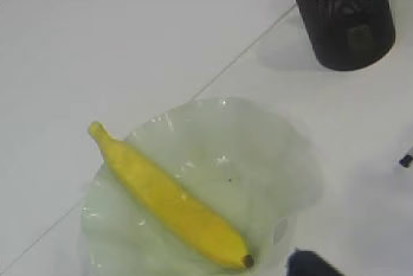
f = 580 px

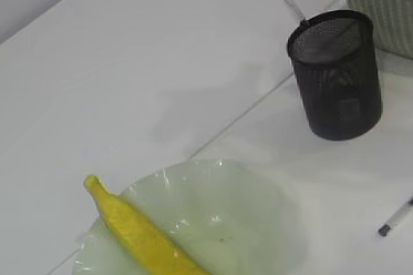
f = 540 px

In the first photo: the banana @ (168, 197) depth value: 558 millimetres
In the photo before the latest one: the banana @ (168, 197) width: 41 millimetres
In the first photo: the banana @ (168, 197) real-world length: 189 millimetres
